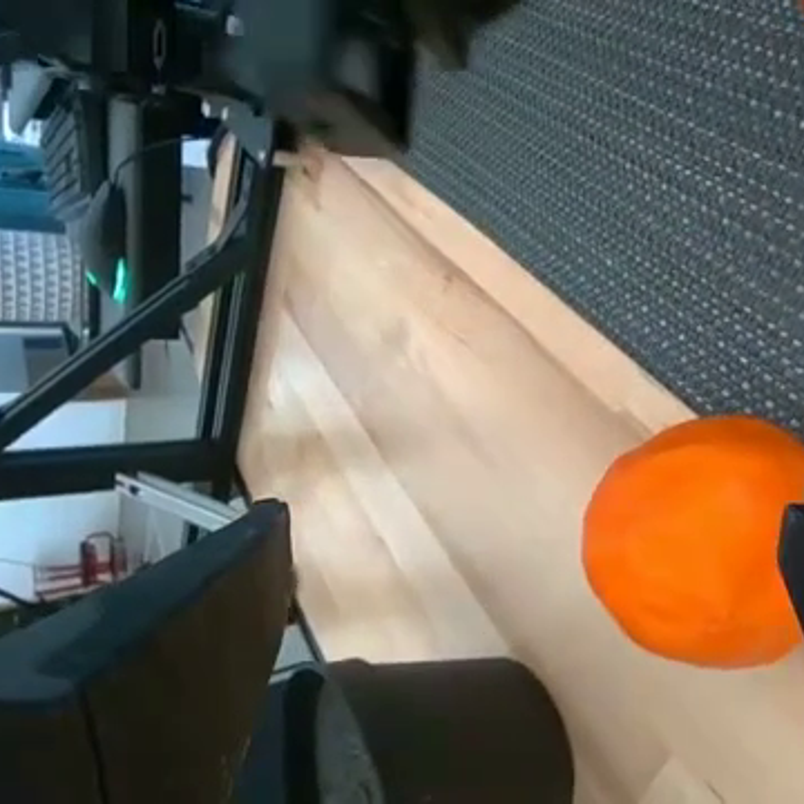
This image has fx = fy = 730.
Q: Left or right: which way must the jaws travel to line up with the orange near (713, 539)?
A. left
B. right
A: B. right
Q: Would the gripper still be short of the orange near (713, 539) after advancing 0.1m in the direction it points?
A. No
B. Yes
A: A. No
